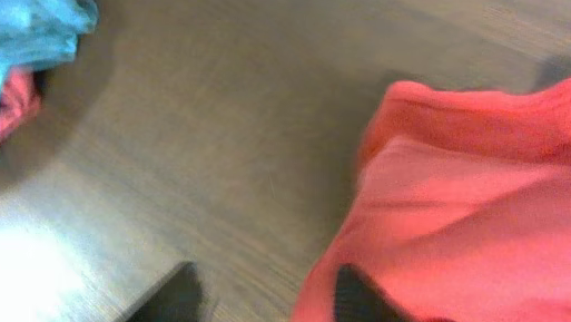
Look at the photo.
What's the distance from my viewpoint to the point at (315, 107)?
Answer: The point at (315, 107) sits about 30.2 centimeters away.
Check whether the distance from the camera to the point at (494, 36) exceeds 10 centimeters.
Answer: Yes.
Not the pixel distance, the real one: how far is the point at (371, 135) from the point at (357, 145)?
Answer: 1.3 centimeters
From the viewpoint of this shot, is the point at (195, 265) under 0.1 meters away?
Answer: No.
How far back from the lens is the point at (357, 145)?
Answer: Estimated at 28.9 centimeters.
